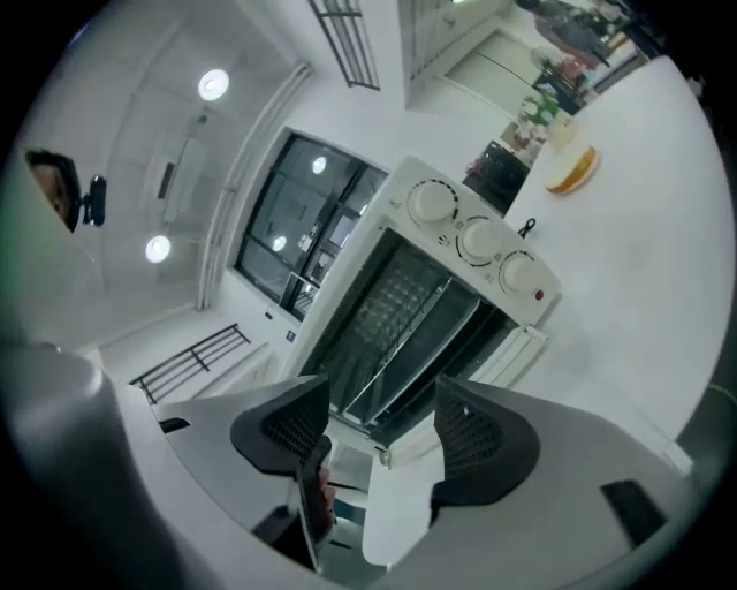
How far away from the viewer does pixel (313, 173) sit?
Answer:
2.91 m
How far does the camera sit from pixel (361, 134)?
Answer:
2.34 m
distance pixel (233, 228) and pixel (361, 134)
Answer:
3.26 m
